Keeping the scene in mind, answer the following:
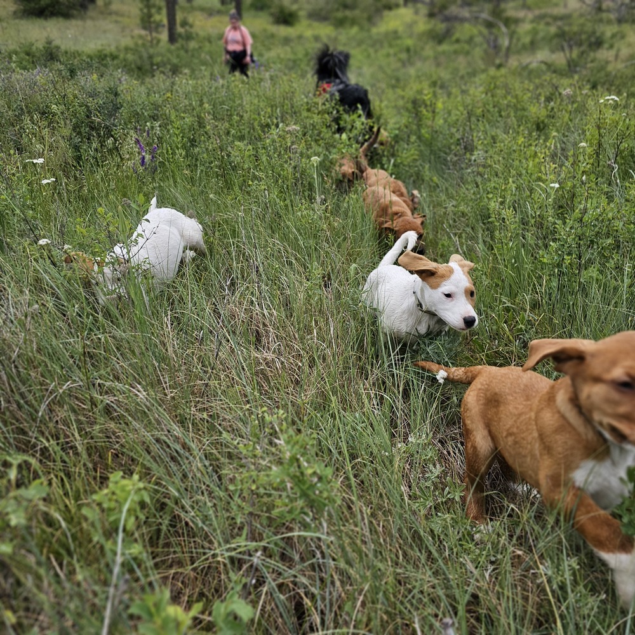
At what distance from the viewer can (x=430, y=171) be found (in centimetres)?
634

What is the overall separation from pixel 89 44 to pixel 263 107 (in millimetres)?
3864

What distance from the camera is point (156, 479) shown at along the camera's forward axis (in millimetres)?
2227

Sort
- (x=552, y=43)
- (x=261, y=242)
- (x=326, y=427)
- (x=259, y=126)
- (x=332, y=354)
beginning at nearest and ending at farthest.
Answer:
(x=326, y=427) → (x=332, y=354) → (x=261, y=242) → (x=259, y=126) → (x=552, y=43)

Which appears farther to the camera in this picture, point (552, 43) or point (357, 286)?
point (552, 43)

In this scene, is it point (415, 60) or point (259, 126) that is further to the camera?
point (415, 60)

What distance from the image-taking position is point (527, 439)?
7.09ft

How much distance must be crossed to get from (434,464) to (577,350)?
3.89 ft

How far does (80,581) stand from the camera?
63.5 inches

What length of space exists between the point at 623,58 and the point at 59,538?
14551mm

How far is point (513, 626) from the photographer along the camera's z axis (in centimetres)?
188

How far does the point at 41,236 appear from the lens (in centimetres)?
334

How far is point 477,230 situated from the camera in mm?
4551

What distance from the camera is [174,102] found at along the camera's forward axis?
5.85 metres

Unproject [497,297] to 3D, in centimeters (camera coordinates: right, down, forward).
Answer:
(124, -14, 361)

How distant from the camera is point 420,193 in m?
5.82

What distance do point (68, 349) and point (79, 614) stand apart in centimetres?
136

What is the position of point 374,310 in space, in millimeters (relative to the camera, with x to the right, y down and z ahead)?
(381, -48, 3477)

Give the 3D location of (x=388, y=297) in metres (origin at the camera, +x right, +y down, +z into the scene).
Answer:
(0.49, -0.14, 3.62)

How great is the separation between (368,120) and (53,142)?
3635 mm

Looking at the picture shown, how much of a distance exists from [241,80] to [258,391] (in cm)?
663

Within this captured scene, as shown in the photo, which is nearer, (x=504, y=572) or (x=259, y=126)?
(x=504, y=572)

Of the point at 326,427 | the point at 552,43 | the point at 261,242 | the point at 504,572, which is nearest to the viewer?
the point at 504,572
